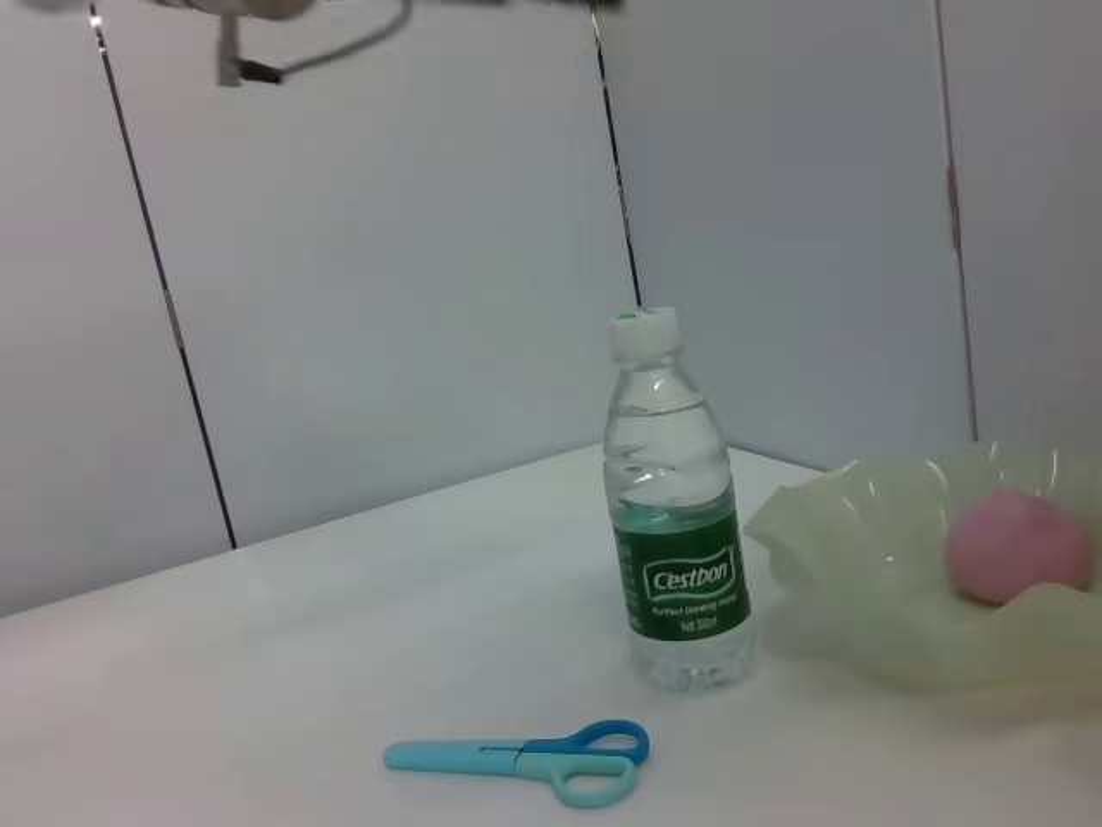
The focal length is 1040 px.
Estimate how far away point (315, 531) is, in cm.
86.1
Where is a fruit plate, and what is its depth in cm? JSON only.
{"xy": [854, 538], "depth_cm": 57.8}
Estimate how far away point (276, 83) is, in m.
0.822
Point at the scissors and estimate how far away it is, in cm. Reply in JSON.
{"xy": [557, 758], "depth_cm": 44.8}
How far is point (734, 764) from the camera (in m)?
0.433
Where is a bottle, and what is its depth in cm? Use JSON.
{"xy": [667, 466], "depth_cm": 46.9}
